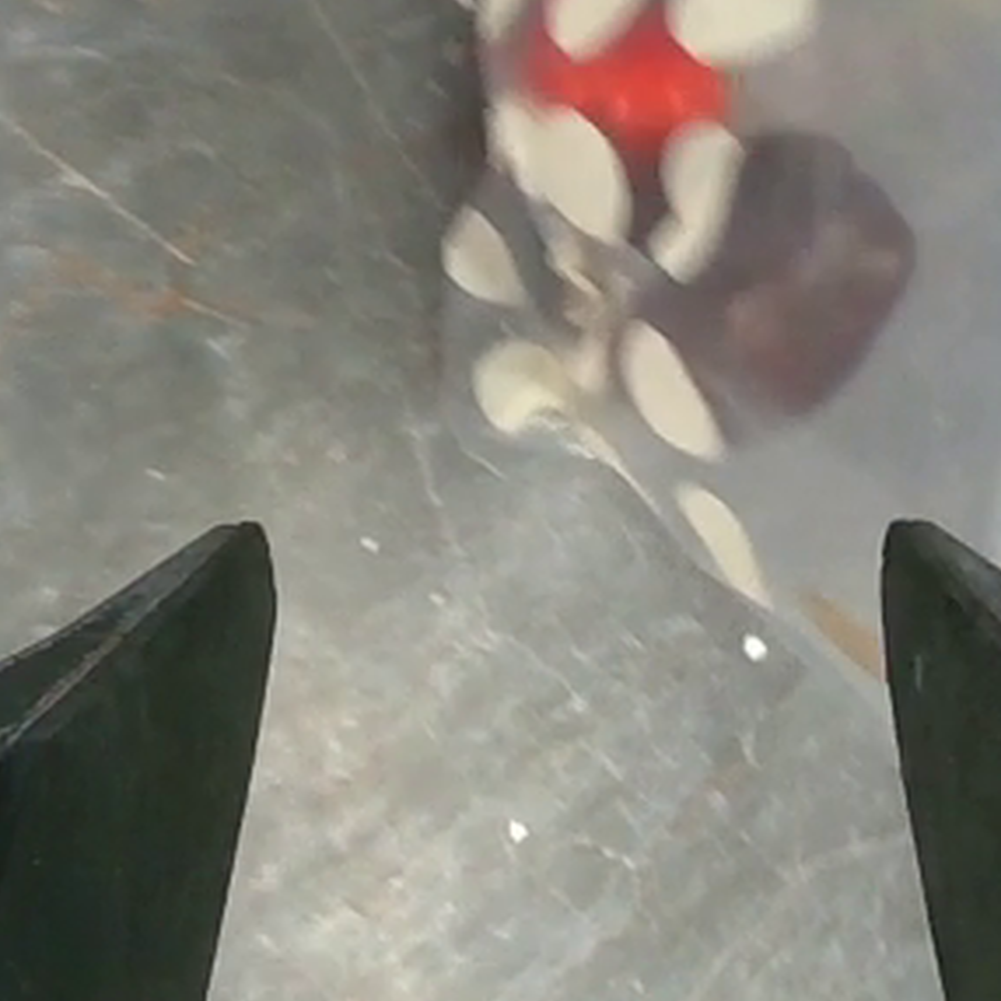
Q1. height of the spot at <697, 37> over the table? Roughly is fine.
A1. 0.14m.

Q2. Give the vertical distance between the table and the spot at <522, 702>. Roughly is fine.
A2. 0.00m.

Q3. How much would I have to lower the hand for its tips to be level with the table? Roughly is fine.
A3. 0.24m.

